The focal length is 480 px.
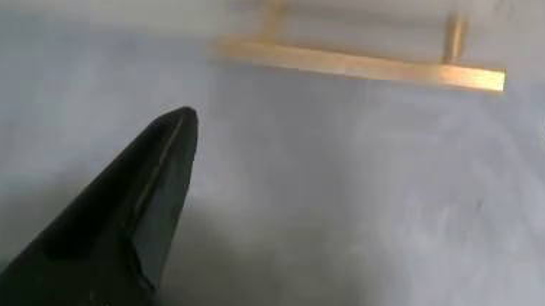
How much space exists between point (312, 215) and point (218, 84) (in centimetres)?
22.8

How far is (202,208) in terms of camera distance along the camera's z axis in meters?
0.693

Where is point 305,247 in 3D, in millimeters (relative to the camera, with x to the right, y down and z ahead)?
(47, 131, 669)

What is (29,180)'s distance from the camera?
0.751 m

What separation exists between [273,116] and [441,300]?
0.346 meters

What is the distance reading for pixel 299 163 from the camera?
2.189 feet

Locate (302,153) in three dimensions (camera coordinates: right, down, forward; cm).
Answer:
(4.3, 0.0, 66.7)

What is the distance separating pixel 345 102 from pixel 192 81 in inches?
8.73

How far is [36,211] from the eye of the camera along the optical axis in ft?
2.458

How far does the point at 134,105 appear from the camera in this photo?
0.719 metres

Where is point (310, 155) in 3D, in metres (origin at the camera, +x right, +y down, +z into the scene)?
(0.055, 0.004, 0.664)

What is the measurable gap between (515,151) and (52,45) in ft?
2.255

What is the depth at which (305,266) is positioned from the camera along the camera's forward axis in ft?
2.211

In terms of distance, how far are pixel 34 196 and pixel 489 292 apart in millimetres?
664

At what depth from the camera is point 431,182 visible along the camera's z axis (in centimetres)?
63.6

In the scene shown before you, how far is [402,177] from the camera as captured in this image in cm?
64.2

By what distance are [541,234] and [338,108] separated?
33.1 centimetres

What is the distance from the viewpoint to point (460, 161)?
63.0cm
